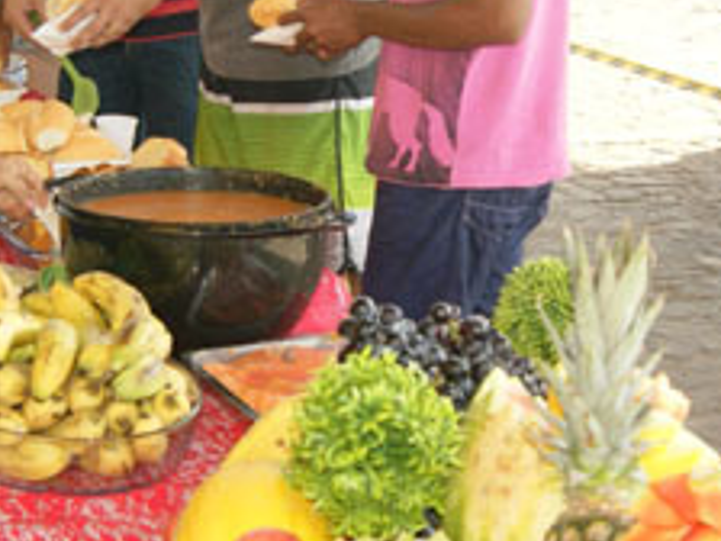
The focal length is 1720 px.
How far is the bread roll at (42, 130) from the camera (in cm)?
331.3
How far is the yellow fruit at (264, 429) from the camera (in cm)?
184.4
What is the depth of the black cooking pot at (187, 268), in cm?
224.0
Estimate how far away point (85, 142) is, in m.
3.250
